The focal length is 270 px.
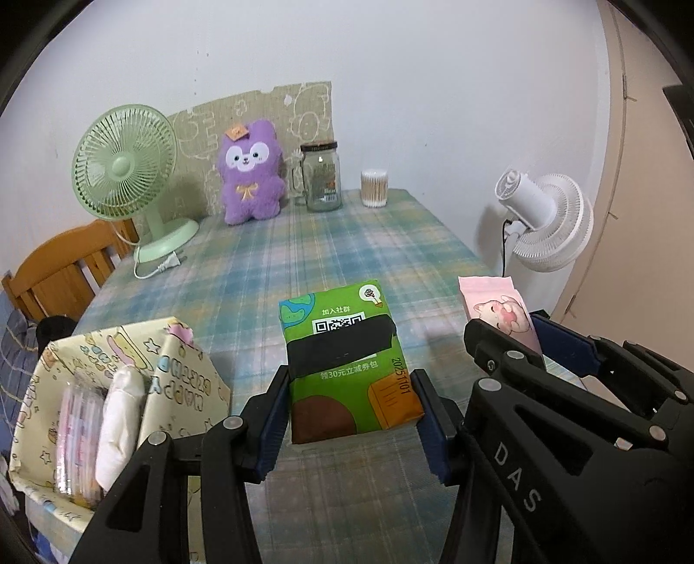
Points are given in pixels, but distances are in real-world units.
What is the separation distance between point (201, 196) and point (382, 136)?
0.454 m

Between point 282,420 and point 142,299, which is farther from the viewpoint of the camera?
point 142,299

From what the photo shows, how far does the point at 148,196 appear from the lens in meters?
0.351

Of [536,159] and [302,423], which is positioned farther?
[536,159]

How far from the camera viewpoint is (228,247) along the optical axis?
0.426 metres

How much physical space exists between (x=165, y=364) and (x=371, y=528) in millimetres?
167

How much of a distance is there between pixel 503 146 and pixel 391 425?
80.8 cm

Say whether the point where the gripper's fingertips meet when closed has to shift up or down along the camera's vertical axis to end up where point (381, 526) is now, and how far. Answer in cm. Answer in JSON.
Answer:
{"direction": "down", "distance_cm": 11.4}

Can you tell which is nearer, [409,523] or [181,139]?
[409,523]

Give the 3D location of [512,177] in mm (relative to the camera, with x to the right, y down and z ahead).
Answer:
(388, -302, 501)

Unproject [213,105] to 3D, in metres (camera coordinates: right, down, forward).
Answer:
(-0.297, -0.433, 0.404)

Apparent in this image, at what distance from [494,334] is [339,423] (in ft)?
0.250

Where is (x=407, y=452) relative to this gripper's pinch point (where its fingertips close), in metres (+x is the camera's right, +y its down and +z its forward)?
(0.043, 0.076, 0.044)

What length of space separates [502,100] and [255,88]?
62.5 cm

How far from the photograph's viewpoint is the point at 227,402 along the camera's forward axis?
0.200 meters

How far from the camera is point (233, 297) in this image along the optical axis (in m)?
0.323

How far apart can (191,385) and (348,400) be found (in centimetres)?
11.6

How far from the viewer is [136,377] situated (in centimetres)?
14.9

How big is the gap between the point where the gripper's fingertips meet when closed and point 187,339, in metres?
0.112

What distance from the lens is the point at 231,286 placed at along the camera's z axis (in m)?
0.341

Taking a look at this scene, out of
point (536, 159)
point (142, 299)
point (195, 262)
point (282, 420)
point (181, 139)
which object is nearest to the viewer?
point (282, 420)

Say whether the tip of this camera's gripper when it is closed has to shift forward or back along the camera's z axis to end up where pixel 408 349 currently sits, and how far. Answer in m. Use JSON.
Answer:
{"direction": "forward", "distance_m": 0.118}

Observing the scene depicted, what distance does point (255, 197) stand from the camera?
472 millimetres

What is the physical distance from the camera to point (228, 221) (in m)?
0.493

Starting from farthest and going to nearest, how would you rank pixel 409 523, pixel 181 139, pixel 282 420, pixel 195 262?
pixel 181 139 > pixel 195 262 > pixel 409 523 > pixel 282 420

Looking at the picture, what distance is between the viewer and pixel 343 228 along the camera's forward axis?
0.450 meters

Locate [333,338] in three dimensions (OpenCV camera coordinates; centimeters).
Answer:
(-0.7, 1.5, 11.1)
